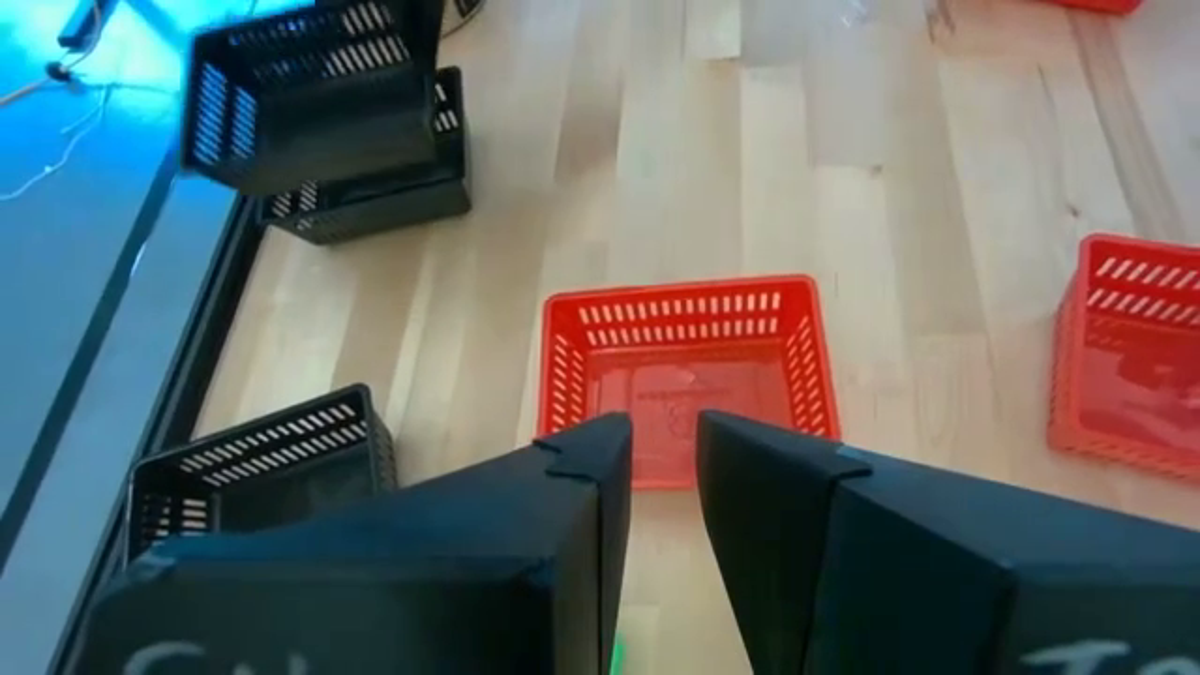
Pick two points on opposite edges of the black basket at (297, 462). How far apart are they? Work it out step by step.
Real size ≈ 15.6 cm
Opposite edges: (128, 520), (386, 432)
Apparent size = √((386 − 128)² + (520 − 432)²) = 273 px
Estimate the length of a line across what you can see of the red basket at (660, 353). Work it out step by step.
Real size ≈ 11.4 cm
Opposite edges: (678, 285), (693, 484)
Apparent size = √((693 − 678)² + (484 − 285)²) = 200 px
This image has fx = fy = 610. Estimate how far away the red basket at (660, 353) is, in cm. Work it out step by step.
Distance = focal length × real size ÷ apparent size = 610 × 11.4 ÷ 200 = 34.8 cm
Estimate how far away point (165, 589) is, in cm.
3.5
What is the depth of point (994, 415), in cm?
33.7
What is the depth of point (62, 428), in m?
1.506
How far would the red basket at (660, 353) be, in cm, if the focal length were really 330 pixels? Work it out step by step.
Distance = focal length × real size ÷ apparent size = 330 × 11.4 ÷ 200 = 18.8 cm
